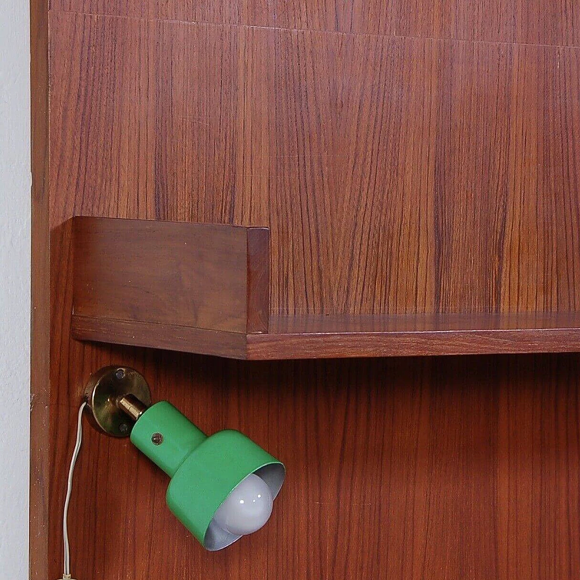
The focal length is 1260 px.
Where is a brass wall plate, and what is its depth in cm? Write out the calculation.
Location: (109, 395)
Endpoints: (102, 431), (124, 367)
Span in pixels = √((124 - 102)² + (431 - 367)²) = 68 px
Real span ≈ 5.8 cm
Depth = focal length · real span / span in pixels = 1260 · 5.8 / 68 = 107.5 cm
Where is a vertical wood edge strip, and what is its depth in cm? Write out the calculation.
Location: (257, 280)
Endpoints: (257, 332), (258, 228)
Span in pixels = √((258 - 257)² + (332 - 228)²) = 104 px
Real span ≈ 7.4 cm
Depth = focal length · real span / span in pixels = 1260 · 7.4 / 104 = 89.7 cm
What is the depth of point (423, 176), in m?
1.128
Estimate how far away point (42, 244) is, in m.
1.050
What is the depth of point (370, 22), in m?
1.109
